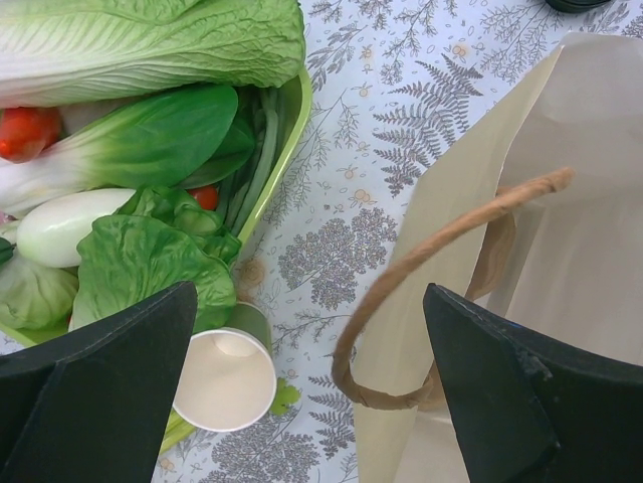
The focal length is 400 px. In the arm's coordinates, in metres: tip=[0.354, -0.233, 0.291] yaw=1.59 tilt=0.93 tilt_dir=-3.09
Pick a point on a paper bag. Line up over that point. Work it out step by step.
Paper bag: pixel (573, 115)
Going straight down, the gripper lands at: (325, 275)
Offset right in the picture: about 0.127 m
Offset up in the picture: about 0.084 m
Picture right, in the arm's axes = (cos(yaw), sin(yaw)) = (cos(1.59), sin(1.59)) = (-0.019, 1.000)
Picture up, in the arm's axes = (-sin(yaw), cos(yaw)) = (-1.000, -0.019)
Move = offset right * picture right + offset up * picture up = 0.127 * (-0.019, 1.000) + 0.084 * (-1.000, -0.019) = (-0.086, 0.125) m
Target = tip + move = (0.354, -0.233) + (-0.086, 0.125) = (0.268, -0.108) m
Length of the move = sqrt((-0.086)^2 + 0.125^2) = 0.152 m
Lined up before the move (within 0.02 m)? 0.152 >= 0.02, so no
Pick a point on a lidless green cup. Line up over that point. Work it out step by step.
Lidless green cup: pixel (226, 389)
Going straight down, the gripper lands at: (325, 275)
Offset right in the picture: about -0.089 m
Offset up in the picture: about -0.103 m
Picture right, in the arm's axes = (cos(yaw), sin(yaw)) = (cos(1.59), sin(1.59)) = (-0.019, 1.000)
Picture up, in the arm's axes = (-sin(yaw), cos(yaw)) = (-1.000, -0.019)
Move = offset right * picture right + offset up * picture up = -0.089 * (-0.019, 1.000) + (-0.103) * (-1.000, -0.019) = (0.105, -0.087) m
Target = tip + move = (0.354, -0.233) + (0.105, -0.087) = (0.459, -0.320) m
Length of the move = sqrt(0.105^2 + (-0.087)^2) = 0.136 m
Lined up before the move (within 0.02 m)? 0.136 >= 0.02, so no
